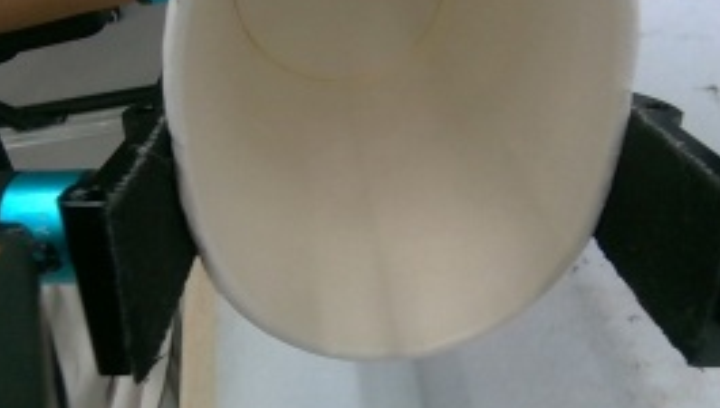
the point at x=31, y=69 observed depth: 1489 mm
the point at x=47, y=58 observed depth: 1526 mm
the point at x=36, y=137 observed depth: 1311 mm
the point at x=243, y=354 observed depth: 227 mm
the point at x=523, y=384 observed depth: 205 mm
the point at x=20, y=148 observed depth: 1292 mm
